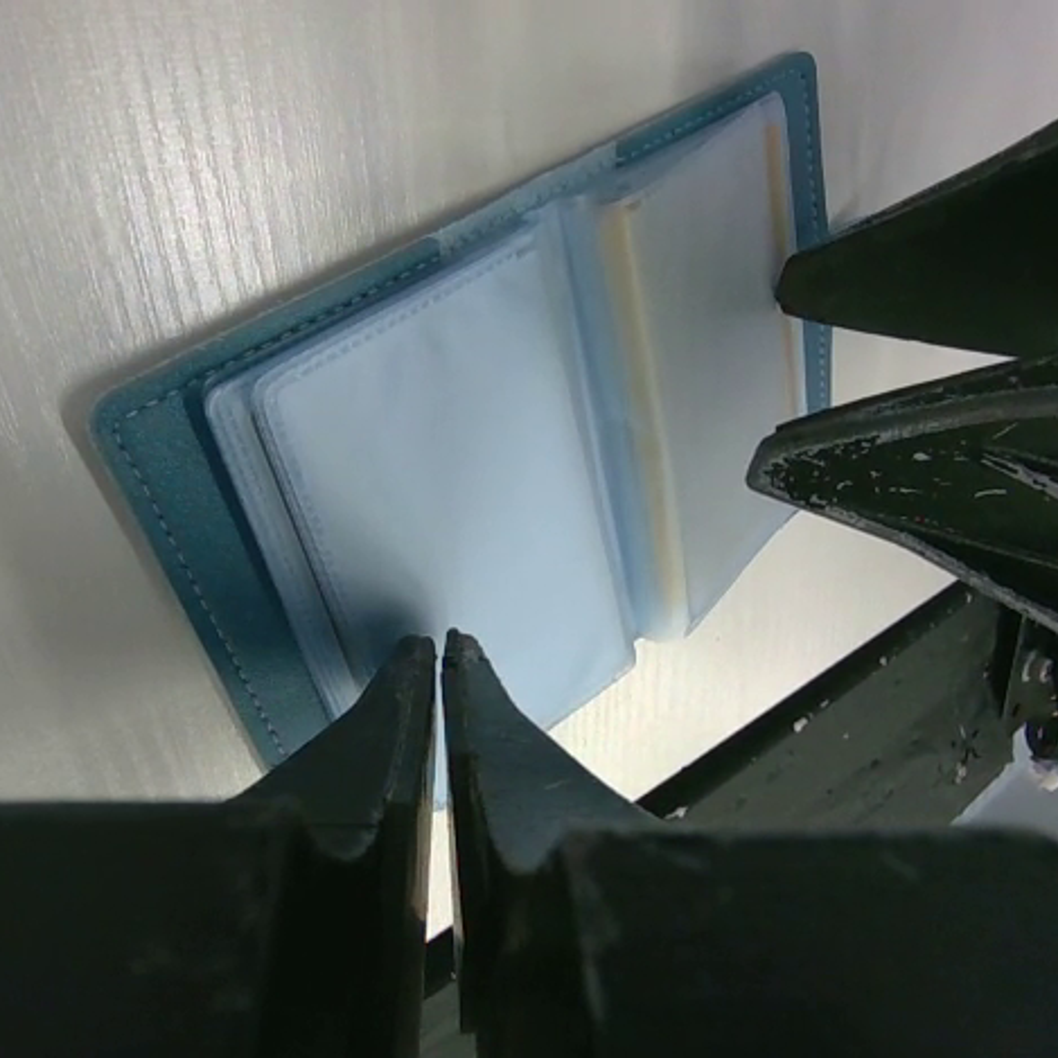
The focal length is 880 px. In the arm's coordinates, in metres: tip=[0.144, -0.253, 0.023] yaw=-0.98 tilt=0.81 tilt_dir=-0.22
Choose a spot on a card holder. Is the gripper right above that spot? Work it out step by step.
Card holder: at (481, 434)
Going straight down, the gripper lands at: (397, 632)
Gap right in the image ≈ 0.014 m
Gap up in the image ≈ 0.035 m
Image right, in the arm's axes = (cos(yaw), sin(yaw)) = (cos(-0.98), sin(-0.98)) = (0.557, -0.830)
Image up, in the arm's axes = (-sin(yaw), cos(yaw)) = (0.830, 0.557)
Move = gap right × image right + gap up × image up = 0.014 × (0.557, -0.830) + 0.035 × (0.830, 0.557) = (0.037, 0.008) m
New position = tip + move = (0.144, -0.253) + (0.037, 0.008) = (0.181, -0.245) m
Distance to move = √(0.037² + 0.008²) = 0.038 m
Lined up (within 0.02 m)? 0.038 ≥ 0.02, so no
